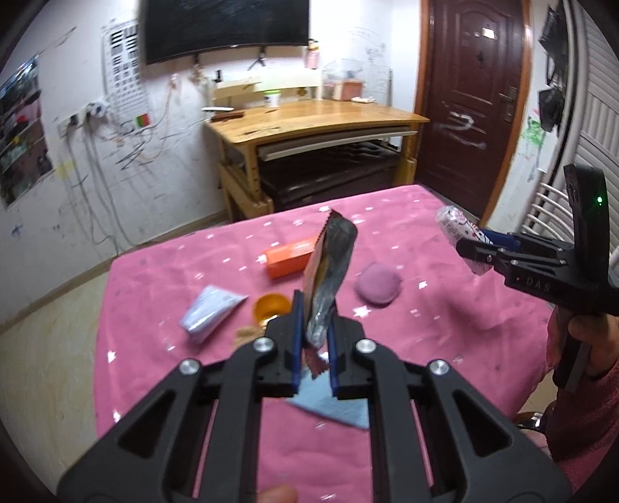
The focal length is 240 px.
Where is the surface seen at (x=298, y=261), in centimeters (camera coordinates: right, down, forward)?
(-1.6, 2.0, 27.2)

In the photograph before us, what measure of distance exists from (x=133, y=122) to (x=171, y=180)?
446 millimetres

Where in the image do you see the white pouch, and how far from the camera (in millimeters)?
(211, 311), 211 millimeters

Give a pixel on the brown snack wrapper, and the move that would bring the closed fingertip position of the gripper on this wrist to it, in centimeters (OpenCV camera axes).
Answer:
(329,271), offset (0.7, -2.5, -3.9)

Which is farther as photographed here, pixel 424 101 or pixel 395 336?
pixel 424 101

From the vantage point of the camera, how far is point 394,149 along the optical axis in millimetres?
1443

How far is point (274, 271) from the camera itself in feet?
0.868

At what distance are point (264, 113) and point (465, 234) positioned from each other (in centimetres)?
113.7

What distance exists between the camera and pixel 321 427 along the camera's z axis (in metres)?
0.151

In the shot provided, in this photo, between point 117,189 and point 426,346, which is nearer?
point 426,346

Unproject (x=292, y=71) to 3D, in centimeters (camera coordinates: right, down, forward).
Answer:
(-12.6, -108.7, 120.4)

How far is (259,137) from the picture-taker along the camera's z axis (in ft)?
2.371

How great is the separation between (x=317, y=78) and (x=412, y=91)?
33.60 inches

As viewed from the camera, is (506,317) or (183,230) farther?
(183,230)

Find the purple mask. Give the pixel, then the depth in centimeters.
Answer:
(378, 285), 25.6 centimeters

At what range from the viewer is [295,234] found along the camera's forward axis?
33.1cm

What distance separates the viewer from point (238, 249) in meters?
0.308

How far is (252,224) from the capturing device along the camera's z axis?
346 millimetres

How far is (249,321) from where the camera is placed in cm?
22.9

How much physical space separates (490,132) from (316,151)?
1.297 m

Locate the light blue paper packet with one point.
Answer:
[329,406]
